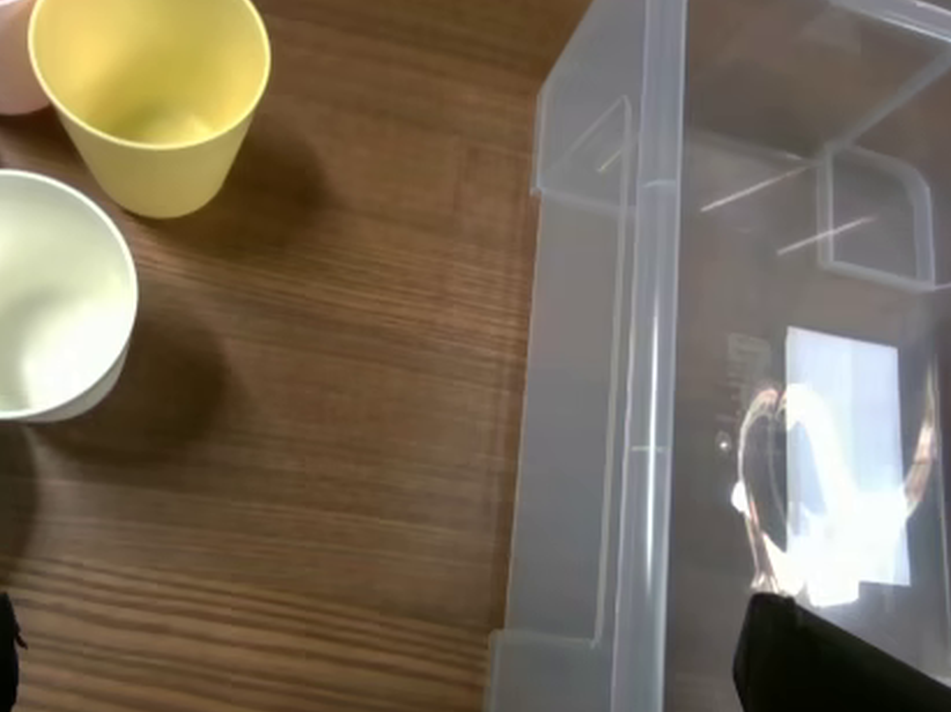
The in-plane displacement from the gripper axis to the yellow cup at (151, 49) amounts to 90 millimeters to the left and 54 millimeters up.
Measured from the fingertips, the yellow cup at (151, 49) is 270 millimeters away.
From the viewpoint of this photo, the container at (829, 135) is 394 millimeters away.
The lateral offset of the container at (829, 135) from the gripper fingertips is 237 millimeters to the right.
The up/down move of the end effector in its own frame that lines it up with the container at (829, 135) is 8 millimeters up.
